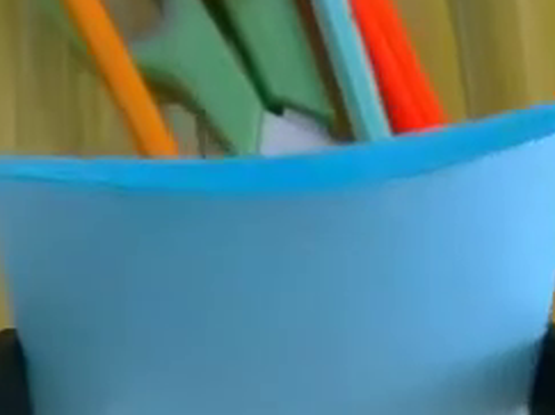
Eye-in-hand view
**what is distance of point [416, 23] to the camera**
About 17.5 centimetres

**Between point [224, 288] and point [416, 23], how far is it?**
About 11.3 centimetres

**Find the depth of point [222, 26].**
About 16.6 centimetres

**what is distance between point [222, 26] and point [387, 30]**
About 3.6 centimetres

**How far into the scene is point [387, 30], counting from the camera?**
About 16.5 centimetres

